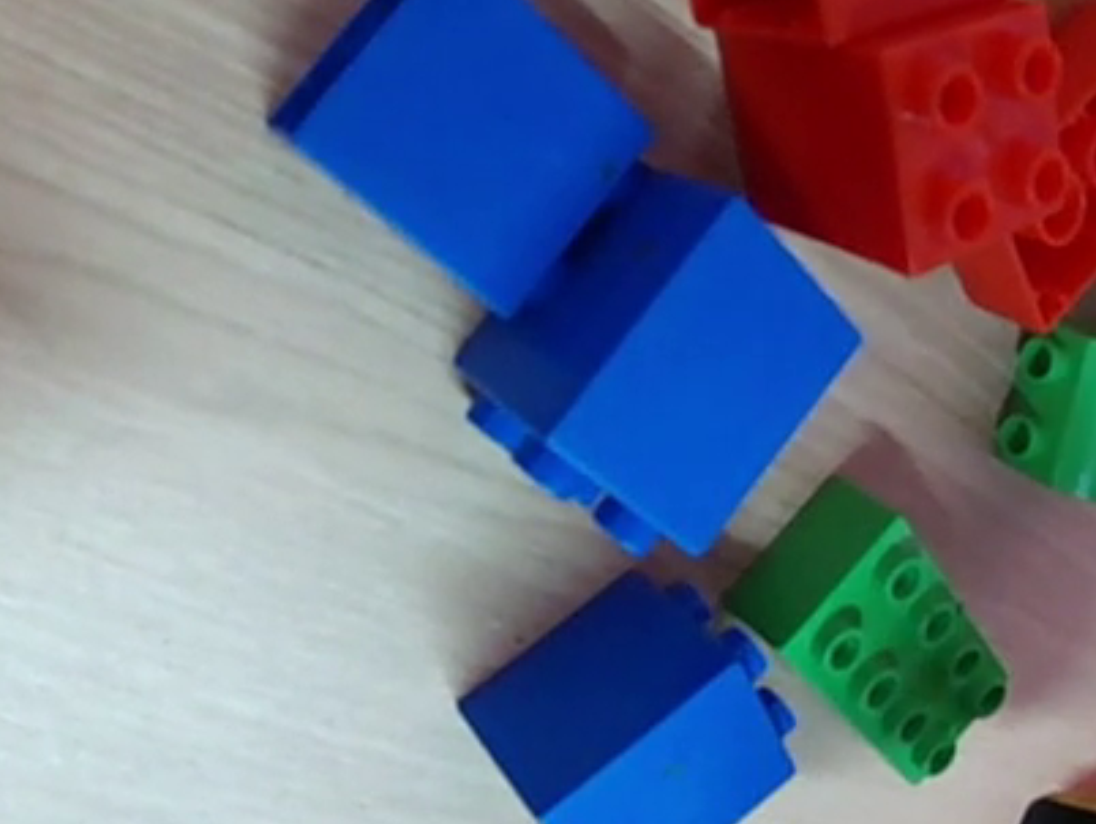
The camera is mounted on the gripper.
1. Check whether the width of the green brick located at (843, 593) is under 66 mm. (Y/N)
Y
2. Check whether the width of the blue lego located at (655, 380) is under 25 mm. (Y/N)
N
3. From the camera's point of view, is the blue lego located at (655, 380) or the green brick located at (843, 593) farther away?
green brick
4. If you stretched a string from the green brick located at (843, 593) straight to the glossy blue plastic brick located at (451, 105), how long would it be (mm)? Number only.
106
